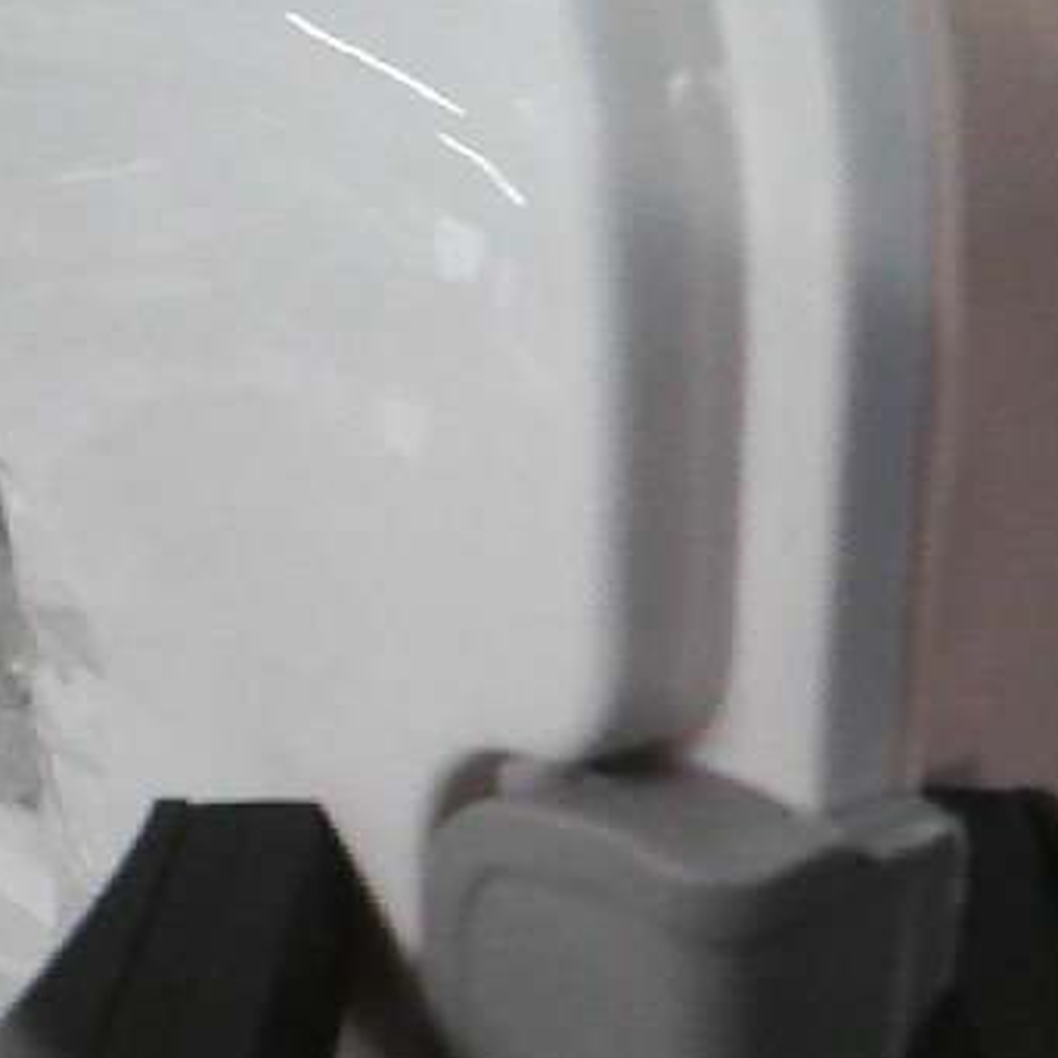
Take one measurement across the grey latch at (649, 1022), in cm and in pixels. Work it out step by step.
True span: about 3.3 cm
Opposite edges: (435, 1022), (913, 1022)
Span in the image = 913 - 435 = 478 px
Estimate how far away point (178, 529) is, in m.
0.132
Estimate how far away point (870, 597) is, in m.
0.097
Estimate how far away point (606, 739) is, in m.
0.101
